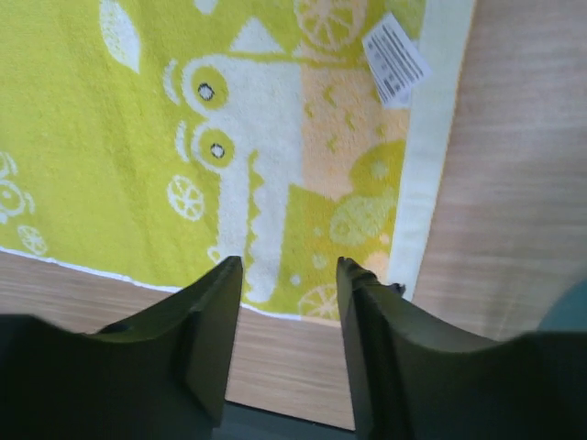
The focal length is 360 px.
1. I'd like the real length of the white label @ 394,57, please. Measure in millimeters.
34 mm.
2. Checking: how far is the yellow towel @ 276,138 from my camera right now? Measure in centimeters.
20.7 cm.
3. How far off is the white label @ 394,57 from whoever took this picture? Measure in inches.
6.5 in.
